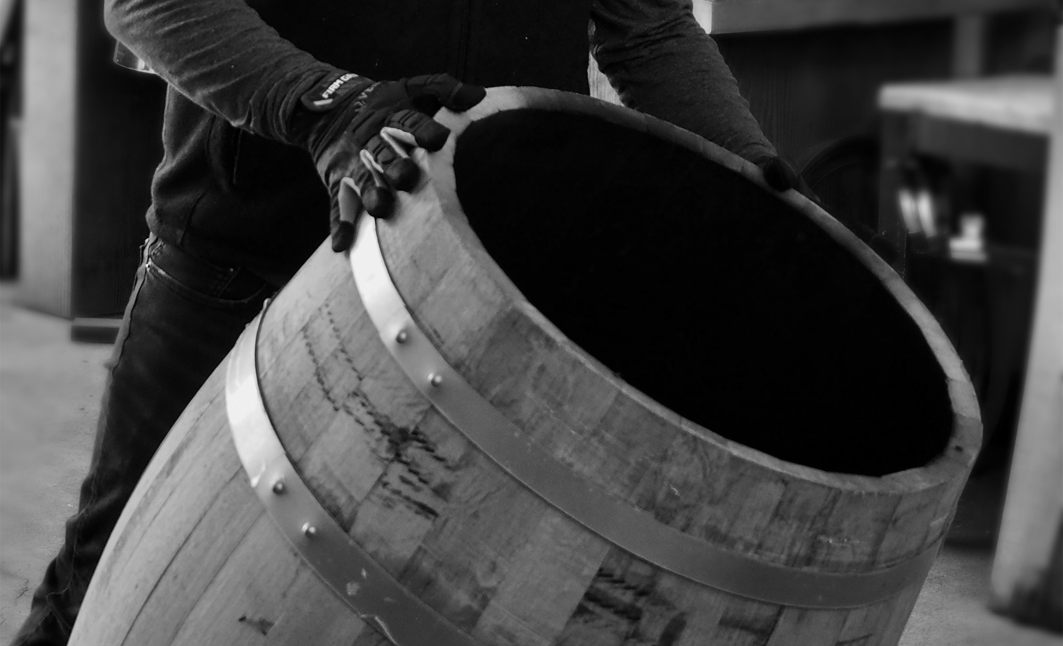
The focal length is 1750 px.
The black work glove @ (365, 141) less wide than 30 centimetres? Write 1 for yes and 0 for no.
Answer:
1
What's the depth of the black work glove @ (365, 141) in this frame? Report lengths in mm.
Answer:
1502 millimetres
